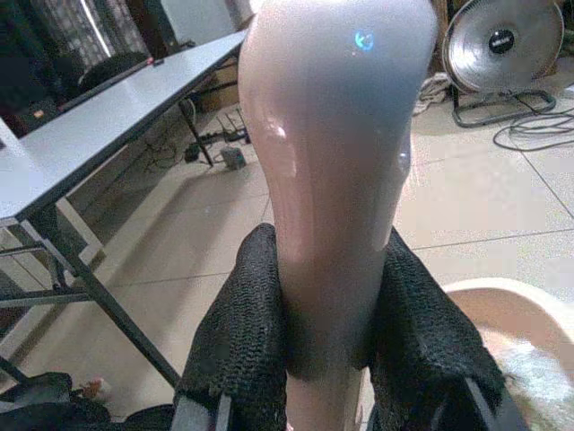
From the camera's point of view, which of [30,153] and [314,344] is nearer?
[314,344]

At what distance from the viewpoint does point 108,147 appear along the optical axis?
0.753 meters

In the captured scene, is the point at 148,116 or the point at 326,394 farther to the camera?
the point at 148,116

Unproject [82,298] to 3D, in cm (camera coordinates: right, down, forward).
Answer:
(-39.9, 15.7, 69.8)

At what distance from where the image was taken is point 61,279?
2.565ft

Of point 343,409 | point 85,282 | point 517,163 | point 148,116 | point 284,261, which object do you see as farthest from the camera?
point 517,163

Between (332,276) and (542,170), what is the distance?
142.2 centimetres

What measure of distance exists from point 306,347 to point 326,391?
0.059 ft

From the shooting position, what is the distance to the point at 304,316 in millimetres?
65

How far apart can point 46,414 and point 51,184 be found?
0.541 metres

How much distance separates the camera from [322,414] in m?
0.087

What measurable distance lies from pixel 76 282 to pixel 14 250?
0.186 m

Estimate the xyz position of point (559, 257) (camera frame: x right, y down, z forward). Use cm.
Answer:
(68.3, 10.4, 92.7)

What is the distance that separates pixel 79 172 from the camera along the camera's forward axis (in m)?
0.691

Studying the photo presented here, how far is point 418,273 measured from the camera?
0.072 metres

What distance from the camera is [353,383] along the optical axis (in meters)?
0.084

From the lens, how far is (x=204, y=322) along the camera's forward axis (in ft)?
0.217

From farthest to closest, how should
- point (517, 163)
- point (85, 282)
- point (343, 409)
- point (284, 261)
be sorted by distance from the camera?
point (517, 163) → point (85, 282) → point (343, 409) → point (284, 261)

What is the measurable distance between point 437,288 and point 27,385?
3.990 feet

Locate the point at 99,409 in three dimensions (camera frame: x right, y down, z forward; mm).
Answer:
(-504, 507, 961)

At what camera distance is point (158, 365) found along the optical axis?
83.2 centimetres

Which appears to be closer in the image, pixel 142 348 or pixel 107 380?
pixel 142 348
